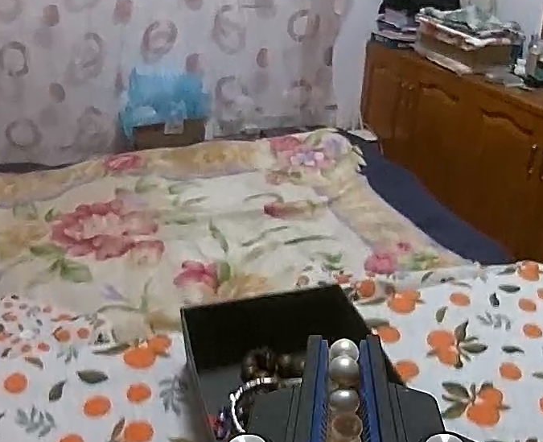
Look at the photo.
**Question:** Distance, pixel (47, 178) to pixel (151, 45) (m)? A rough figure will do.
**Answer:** 0.91 m

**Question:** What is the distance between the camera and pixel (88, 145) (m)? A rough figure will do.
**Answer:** 2.06 m

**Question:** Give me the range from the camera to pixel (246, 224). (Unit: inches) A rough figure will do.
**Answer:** 45 in

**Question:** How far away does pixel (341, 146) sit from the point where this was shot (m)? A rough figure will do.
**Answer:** 1.55 m

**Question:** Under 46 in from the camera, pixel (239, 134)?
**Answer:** No

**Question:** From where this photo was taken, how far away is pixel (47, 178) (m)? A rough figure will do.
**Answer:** 1.33 m

